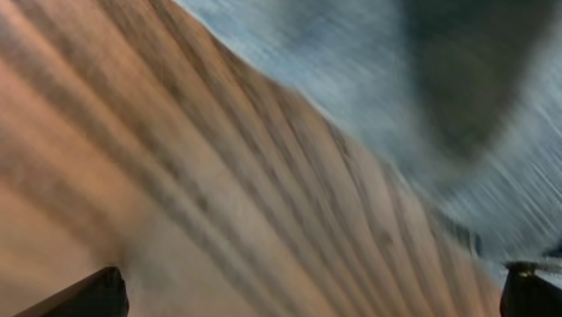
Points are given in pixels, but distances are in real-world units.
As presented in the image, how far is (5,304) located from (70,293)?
4.1cm

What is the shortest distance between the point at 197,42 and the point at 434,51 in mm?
41

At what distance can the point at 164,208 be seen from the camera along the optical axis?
89mm

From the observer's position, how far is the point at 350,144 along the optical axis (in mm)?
81

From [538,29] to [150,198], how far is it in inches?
3.31

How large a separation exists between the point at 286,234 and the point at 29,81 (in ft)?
0.204

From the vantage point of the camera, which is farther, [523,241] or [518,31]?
[523,241]

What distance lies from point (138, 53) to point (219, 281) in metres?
0.068

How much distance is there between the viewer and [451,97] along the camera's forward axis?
75mm

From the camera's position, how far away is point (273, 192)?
0.290 ft

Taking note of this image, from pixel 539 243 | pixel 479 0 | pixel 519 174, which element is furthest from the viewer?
pixel 539 243

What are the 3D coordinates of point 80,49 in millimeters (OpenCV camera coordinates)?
(-31, -17, 64)

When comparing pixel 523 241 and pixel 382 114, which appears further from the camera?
pixel 523 241

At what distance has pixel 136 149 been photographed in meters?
0.078

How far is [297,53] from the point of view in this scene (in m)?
0.066

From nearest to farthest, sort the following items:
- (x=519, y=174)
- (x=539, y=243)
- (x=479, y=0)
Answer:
(x=479, y=0) → (x=519, y=174) → (x=539, y=243)

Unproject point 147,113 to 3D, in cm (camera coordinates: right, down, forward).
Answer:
(-2.4, -0.8, 7.3)

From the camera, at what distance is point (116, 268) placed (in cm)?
9.7

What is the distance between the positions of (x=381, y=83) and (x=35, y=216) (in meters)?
0.077

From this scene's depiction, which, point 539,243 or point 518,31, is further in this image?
point 539,243

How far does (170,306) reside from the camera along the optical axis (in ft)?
0.381

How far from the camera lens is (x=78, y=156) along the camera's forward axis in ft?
0.255

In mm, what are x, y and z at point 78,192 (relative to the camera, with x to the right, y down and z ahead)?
(-41, 7, 84)
